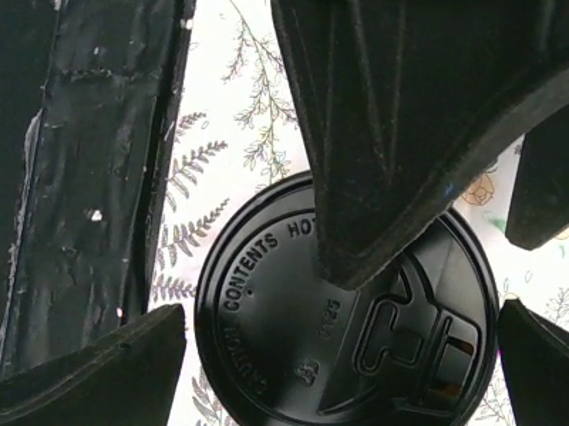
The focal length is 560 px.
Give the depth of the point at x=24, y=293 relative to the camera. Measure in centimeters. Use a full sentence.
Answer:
Relative to the camera, the point at x=24, y=293 sits at a depth of 30.9 cm.
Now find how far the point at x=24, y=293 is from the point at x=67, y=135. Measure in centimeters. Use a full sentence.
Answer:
A straight line from the point at x=67, y=135 to the point at x=24, y=293 would be 8.7 cm long.
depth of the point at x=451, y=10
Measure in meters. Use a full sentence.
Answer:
Measured from the camera, the point at x=451, y=10 is 0.101 m away.
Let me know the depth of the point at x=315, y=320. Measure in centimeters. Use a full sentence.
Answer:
The point at x=315, y=320 is at a depth of 15.2 cm.
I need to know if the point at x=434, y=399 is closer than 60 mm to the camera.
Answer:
no
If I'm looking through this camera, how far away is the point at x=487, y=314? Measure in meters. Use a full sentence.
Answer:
The camera is separated from the point at x=487, y=314 by 0.148 m.
